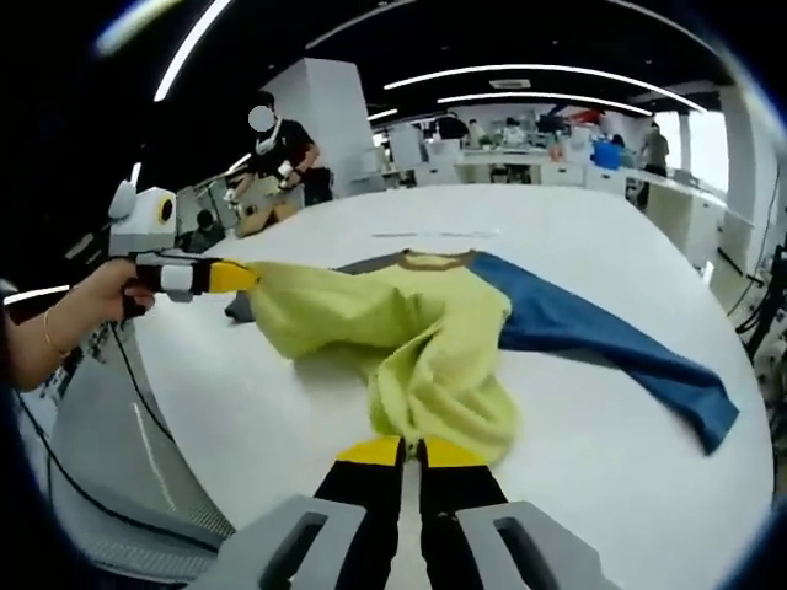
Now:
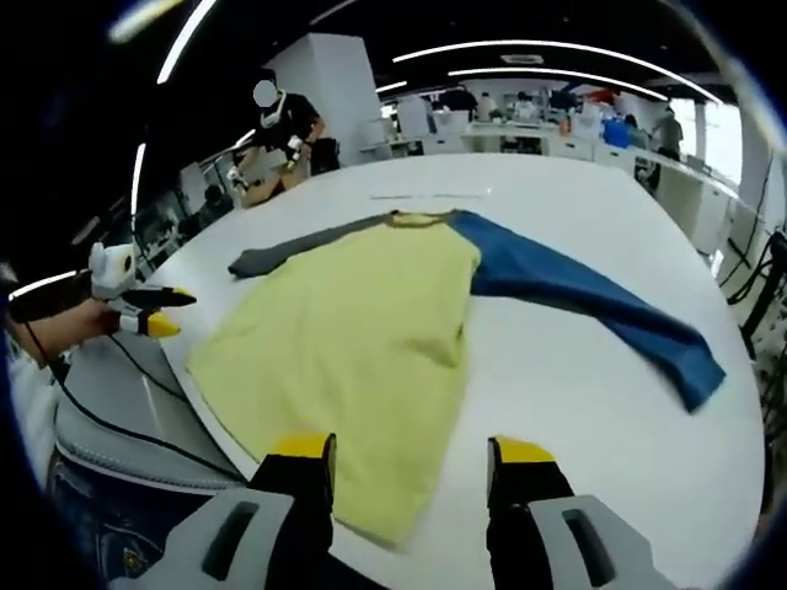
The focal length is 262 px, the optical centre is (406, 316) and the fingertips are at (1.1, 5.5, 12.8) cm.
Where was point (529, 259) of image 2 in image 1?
[558, 309]
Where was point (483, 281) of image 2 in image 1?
[511, 334]
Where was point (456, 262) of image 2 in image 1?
[485, 312]
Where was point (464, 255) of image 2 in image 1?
[492, 303]
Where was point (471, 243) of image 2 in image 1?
[498, 291]
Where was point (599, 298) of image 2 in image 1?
[627, 349]
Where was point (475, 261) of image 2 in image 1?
[505, 311]
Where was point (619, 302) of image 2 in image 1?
[644, 353]
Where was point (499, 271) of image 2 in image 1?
[529, 322]
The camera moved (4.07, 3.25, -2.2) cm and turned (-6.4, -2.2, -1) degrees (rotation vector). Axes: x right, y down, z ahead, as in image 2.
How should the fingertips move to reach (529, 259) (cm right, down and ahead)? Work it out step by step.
Match in image 1: (558, 309)
Lens distortion: too large to triangulate
Depth by eye ≈ 28.1 cm
Right of the camera ≈ 14.6 cm
Down from the camera ≈ -6.7 cm
From the fingertips = (right, down, depth) − fingertips = (14.6, -6.7, 28.1) − (1.1, 5.5, 12.8) = (13.5, -12.2, 15.3) cm
If I closed now, would that point be between the fingertips? no
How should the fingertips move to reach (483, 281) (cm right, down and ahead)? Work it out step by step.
Match in image 1: (511, 334)
Lens distortion: too large to triangulate
Depth by eye ≈ 26.7 cm
Right of the camera ≈ 8.2 cm
Down from the camera ≈ -3.7 cm
From the fingertips = (right, down, depth) − fingertips = (8.2, -3.7, 26.7) − (1.1, 5.5, 12.8) = (7.1, -9.2, 13.9) cm
If I closed now, would that point be between the fingertips? no
